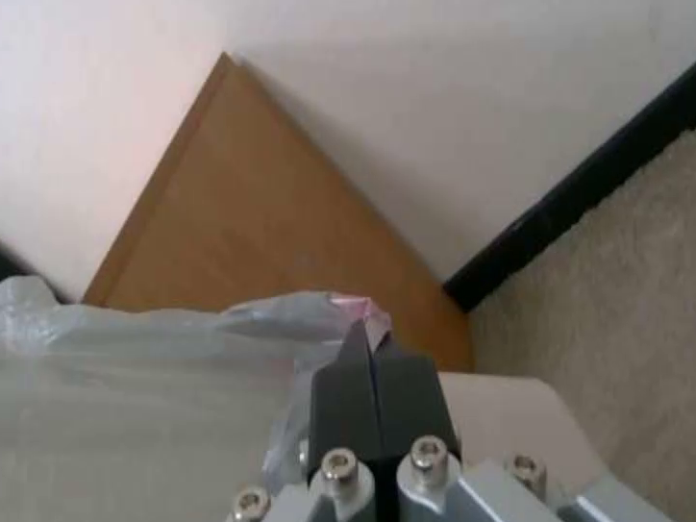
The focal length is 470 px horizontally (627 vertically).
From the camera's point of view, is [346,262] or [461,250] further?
[461,250]

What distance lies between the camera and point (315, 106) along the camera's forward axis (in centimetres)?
56.5

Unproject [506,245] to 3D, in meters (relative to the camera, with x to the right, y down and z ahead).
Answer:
(0.212, -0.015, 0.628)

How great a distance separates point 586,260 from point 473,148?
0.168 metres

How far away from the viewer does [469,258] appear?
0.652 meters

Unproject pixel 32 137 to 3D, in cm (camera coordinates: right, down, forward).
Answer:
(-43.4, -12.7, 63.6)

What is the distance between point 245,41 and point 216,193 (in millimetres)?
178

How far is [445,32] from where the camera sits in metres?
0.508

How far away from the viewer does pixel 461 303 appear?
26.84 inches

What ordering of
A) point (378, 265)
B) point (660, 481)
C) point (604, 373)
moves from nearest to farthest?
point (660, 481), point (604, 373), point (378, 265)

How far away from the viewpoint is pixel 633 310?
19.19 inches

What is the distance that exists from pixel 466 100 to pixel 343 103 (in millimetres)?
143

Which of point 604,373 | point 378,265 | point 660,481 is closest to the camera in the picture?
point 660,481

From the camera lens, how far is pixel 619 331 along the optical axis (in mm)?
489

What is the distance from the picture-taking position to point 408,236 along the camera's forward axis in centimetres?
64.5

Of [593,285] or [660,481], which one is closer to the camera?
[660,481]

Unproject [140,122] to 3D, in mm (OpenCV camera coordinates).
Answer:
(-268, -134, 603)

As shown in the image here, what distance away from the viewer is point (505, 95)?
1.758 feet

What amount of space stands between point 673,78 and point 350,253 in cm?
37.8

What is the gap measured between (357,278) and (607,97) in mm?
318

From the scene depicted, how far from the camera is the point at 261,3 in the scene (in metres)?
0.513

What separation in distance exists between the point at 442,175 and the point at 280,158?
0.207 meters

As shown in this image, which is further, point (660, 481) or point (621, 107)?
point (621, 107)
